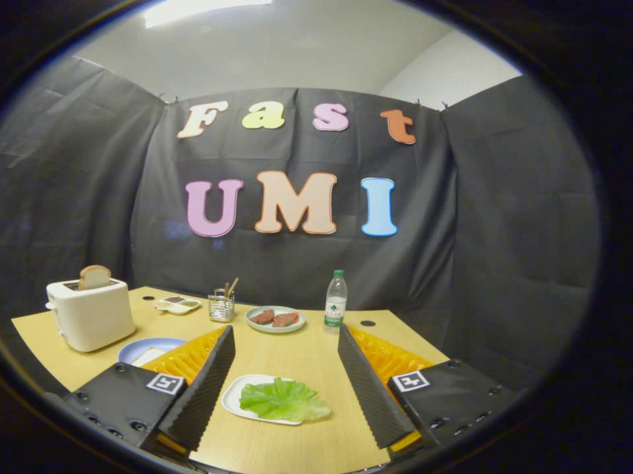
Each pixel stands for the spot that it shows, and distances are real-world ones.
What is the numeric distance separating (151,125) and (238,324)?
1435 mm

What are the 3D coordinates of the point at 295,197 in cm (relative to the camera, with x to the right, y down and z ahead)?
(-9.6, -21.5, 101.1)

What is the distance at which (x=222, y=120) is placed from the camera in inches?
39.23

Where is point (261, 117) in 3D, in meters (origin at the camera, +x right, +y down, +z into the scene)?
(-0.284, -0.774, 1.009)

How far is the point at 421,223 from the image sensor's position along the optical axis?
3.219 feet

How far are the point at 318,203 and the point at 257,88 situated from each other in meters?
0.976

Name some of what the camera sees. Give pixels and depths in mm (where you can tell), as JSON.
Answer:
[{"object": "white tray", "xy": [236, 398], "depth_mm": 258}, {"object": "pale blue plate", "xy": [144, 348], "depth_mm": 315}, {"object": "pale green plate", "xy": [275, 319], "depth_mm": 677}, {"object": "small divided tray", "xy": [178, 304], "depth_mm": 683}, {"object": "clear plastic bottle", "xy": [335, 299]}, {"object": "wire-mesh holder", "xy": [221, 306]}]

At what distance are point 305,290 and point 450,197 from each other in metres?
0.951

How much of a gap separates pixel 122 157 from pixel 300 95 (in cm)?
110.3

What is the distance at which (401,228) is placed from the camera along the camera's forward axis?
101.5cm

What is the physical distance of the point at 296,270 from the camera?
1.008 meters

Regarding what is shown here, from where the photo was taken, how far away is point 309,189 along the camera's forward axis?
101.5cm

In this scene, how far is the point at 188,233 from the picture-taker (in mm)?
971

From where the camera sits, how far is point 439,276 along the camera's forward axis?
985mm

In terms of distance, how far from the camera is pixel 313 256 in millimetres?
1014

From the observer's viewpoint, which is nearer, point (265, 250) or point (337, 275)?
point (337, 275)

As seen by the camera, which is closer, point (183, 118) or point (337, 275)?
point (337, 275)

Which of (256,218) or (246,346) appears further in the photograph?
(256,218)
